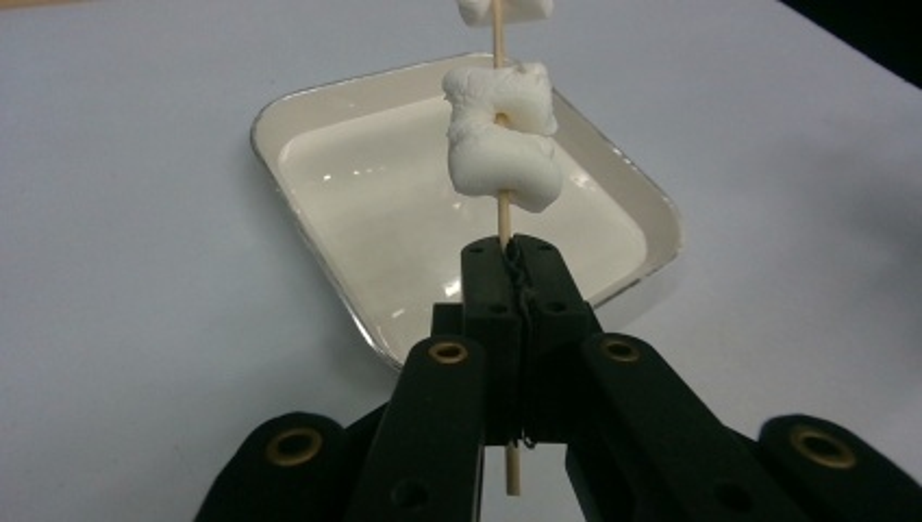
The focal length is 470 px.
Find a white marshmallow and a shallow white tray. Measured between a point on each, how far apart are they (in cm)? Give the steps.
White marshmallow: pixel (501, 157), depth ≈ 8.8 cm
Shallow white tray: pixel (351, 144), depth ≈ 22.2 cm
Difference across the image ≈ 6.9 cm
Depth difference = 22.2 - 8.8 = 13.4 cm
Distance = √(difference across the image² + depth difference²) = √(6.9² + 13.4²) = 15.1 cm
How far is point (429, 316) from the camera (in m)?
0.178
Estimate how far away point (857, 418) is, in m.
0.190
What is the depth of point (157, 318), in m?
0.161
